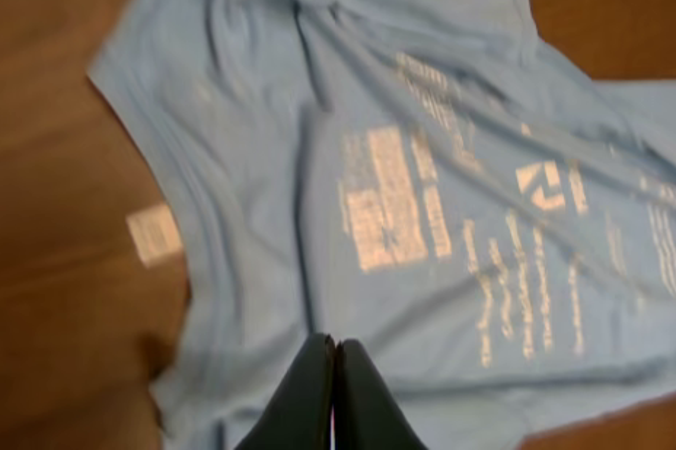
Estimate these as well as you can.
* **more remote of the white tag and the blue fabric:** The blue fabric.
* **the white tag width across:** 2.3 centimeters.
